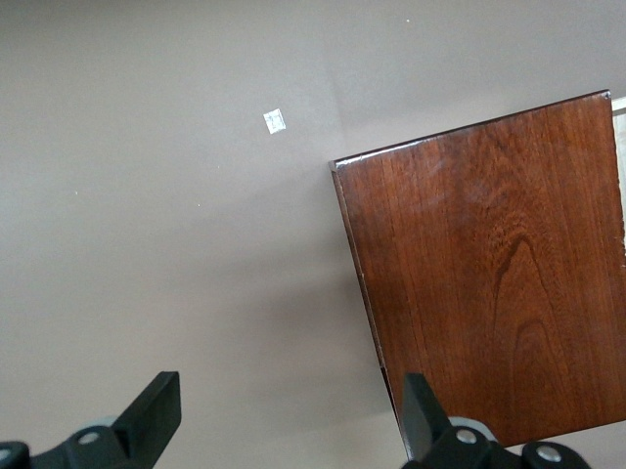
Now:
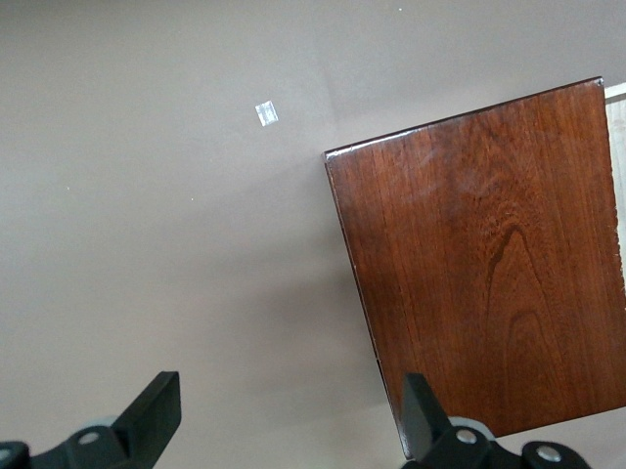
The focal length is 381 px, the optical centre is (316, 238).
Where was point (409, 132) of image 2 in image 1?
[418, 142]
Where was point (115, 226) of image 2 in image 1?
[122, 231]
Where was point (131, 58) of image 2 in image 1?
[142, 65]
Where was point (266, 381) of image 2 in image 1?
[270, 388]
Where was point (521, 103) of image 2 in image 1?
[529, 114]
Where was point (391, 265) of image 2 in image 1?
[399, 273]
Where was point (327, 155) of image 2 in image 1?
[336, 164]
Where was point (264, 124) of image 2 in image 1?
[272, 132]
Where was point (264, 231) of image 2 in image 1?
[270, 237]
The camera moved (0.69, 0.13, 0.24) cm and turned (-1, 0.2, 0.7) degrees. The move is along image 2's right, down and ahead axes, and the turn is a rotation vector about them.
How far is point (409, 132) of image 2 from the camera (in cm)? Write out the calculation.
Same point in image 1: (418, 142)
Lens distortion: small
With the camera's turn undone = (418, 142) rotated by (1, -0.2, -0.7) degrees = (416, 134)
Parallax in x = 416 − 409 = 7 px, too small to triangulate
Depth ≈ 33.6 cm
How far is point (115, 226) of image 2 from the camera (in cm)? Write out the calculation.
Same point in image 1: (122, 231)
Lens distortion: small
With the camera's turn undone = (122, 231) rotated by (1, -0.2, -0.7) degrees = (120, 227)
Parallax in x = 120 − 115 = 5 px, too small to triangulate
Depth ≈ 55.3 cm
